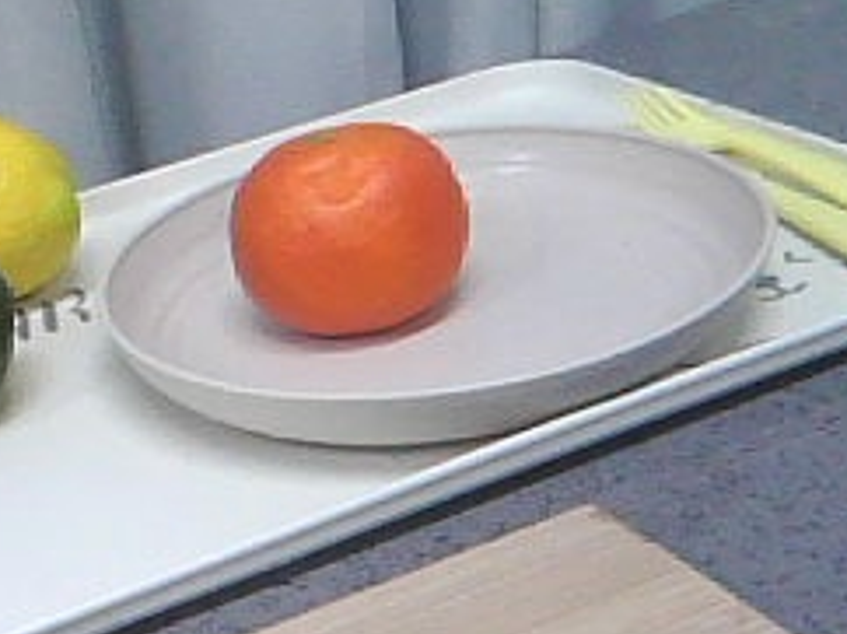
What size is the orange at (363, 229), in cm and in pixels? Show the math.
Physical size: about 6.9 cm
Endpoints: (232, 229), (467, 229)
Apparent size = 467 - 232 = 235 px
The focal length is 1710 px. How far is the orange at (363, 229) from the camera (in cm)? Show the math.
Depth = focal length * physical size / apparent size = 1710 * 6.9 / 235 = 50.2 cm
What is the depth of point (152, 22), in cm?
69.0
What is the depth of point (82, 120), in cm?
66.7
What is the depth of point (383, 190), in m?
0.489
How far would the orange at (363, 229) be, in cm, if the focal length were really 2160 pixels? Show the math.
Depth = focal length * physical size / apparent size = 2160 * 6.9 / 235 = 63.4 cm
